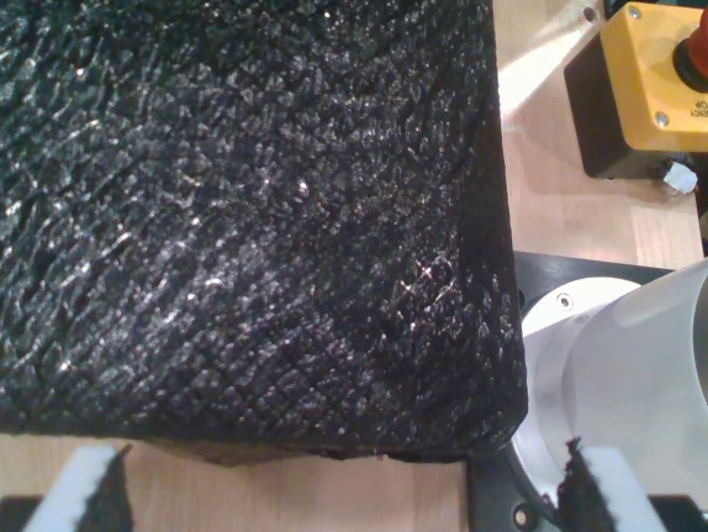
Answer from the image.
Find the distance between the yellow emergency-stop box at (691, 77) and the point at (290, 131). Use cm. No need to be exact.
about 21 cm

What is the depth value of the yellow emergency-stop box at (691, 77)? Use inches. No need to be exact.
about 14 in

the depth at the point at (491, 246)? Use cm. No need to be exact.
about 27 cm

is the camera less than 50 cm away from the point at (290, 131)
yep

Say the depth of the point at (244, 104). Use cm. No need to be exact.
about 25 cm

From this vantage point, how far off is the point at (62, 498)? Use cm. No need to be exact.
about 12 cm

